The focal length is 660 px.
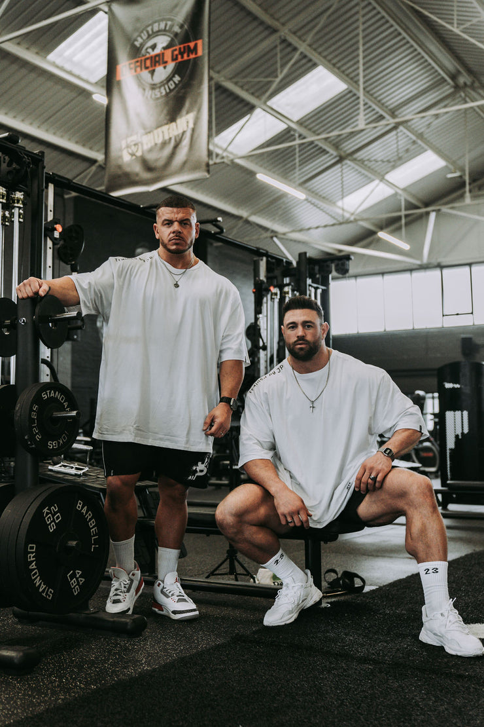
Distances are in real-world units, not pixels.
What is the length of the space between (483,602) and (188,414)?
3.85 ft

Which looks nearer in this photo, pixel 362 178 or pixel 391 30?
pixel 391 30

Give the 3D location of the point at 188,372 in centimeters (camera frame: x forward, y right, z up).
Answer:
(209, -17, -3)

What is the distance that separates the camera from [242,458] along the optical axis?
2078mm

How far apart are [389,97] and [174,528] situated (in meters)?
9.62

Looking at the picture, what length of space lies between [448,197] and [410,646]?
44.3 ft

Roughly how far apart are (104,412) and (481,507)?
16.8 feet

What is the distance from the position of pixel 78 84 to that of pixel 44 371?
552 cm

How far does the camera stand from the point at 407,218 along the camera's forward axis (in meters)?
14.4

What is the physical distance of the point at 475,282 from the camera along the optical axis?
44.3 feet

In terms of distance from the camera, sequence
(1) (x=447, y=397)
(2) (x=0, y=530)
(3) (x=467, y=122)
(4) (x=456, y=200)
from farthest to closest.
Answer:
(4) (x=456, y=200) > (3) (x=467, y=122) > (1) (x=447, y=397) > (2) (x=0, y=530)

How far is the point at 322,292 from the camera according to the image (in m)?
5.76

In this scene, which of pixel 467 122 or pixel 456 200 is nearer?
pixel 467 122

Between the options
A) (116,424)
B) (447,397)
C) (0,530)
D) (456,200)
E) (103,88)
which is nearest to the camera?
(0,530)

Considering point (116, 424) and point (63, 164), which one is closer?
point (116, 424)

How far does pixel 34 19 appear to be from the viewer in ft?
22.3

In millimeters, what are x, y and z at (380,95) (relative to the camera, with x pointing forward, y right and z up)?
(10047, 2113, 4061)

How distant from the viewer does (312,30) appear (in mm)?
8234

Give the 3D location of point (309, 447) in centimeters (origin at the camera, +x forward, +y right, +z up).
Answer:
(205, 21, -26)

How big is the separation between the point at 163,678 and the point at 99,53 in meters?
7.54

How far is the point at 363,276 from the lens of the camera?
14688 millimetres

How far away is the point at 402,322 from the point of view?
14.5 metres

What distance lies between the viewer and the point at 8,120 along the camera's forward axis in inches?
307
